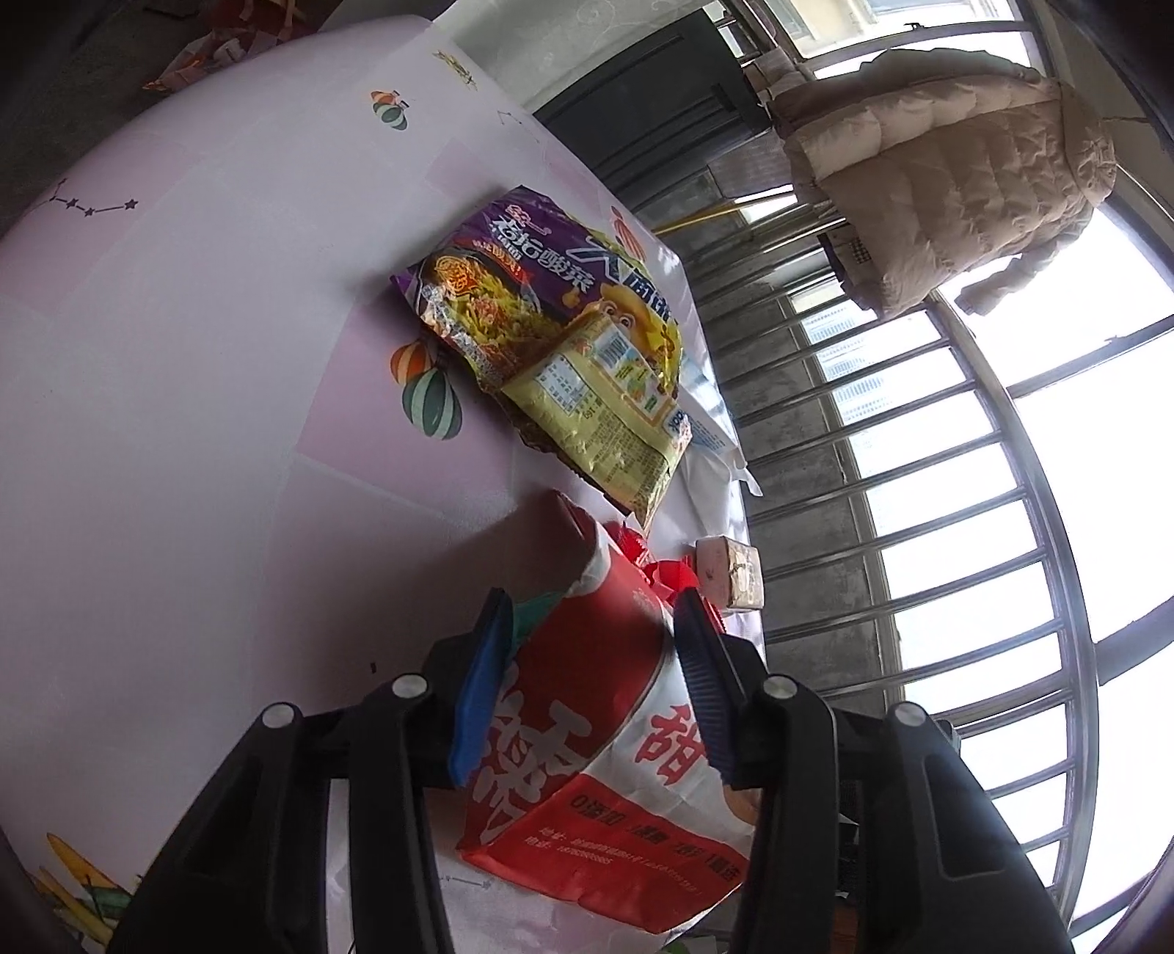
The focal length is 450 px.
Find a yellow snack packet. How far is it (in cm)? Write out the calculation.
Location: (602, 410)
Edge pixels: (552, 350), (673, 474)
Size in pixels = √((673 − 552)² + (474 − 350)²) = 173 px
Real size ≈ 8.7 cm
Depth = focal length × real size / size in pixels = 450 × 8.7 / 173 = 22.6 cm
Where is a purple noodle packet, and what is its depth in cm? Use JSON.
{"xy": [529, 293], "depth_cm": 24.0}
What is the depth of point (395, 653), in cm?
13.1
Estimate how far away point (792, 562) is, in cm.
102.7
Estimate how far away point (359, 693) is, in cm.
11.6
